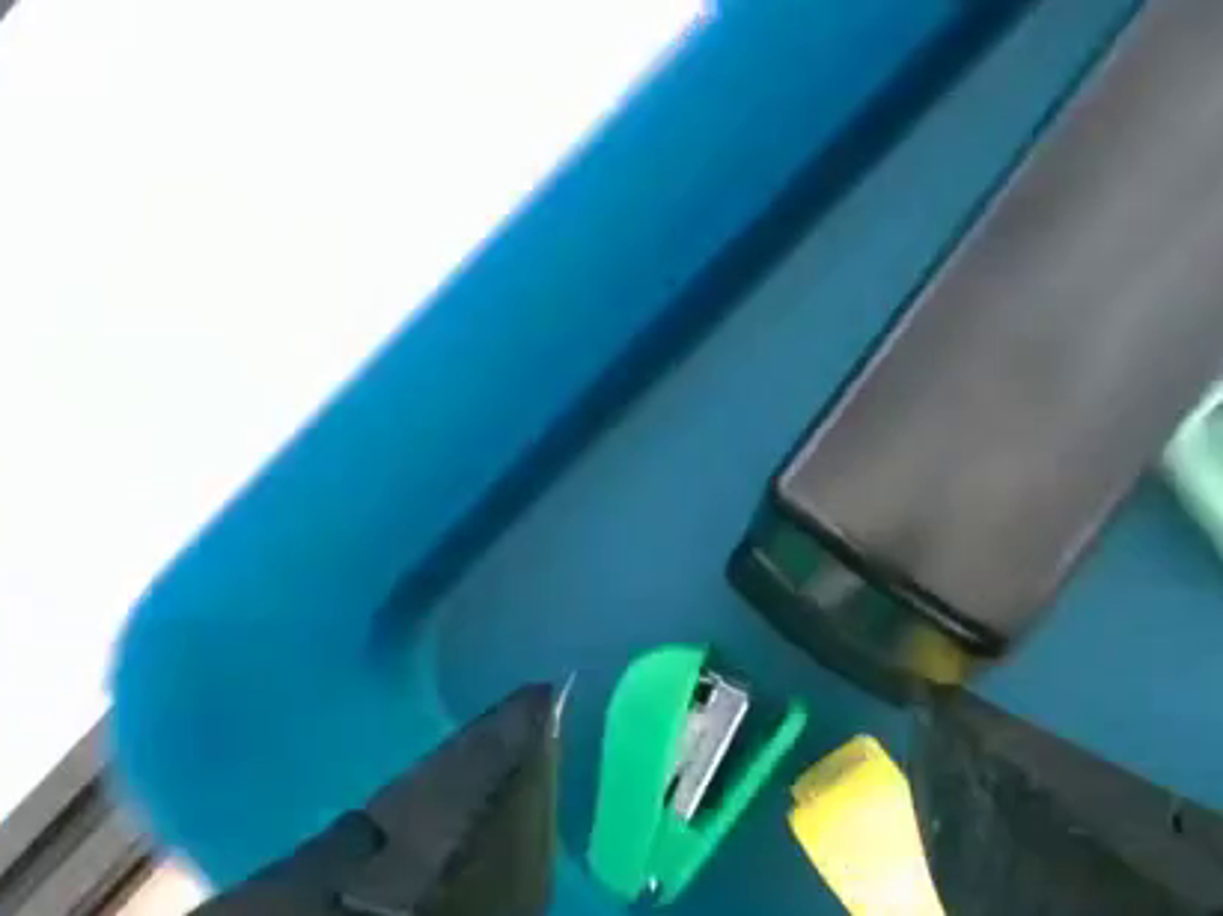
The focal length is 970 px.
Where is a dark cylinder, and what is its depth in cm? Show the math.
Position in the image: (1075, 355)
Edges: (984, 208), (1212, 381)
Size in pixels = √((1212 - 984)² + (381 - 208)²) = 286 px
Physical size ≈ 2.6 cm
Depth = focal length × physical size / size in pixels = 970 × 2.6 / 286 = 8.8 cm
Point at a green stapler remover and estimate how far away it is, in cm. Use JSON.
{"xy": [673, 780], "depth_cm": 13.7}
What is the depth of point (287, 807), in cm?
11.2
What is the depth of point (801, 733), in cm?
14.7
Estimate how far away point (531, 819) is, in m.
0.088
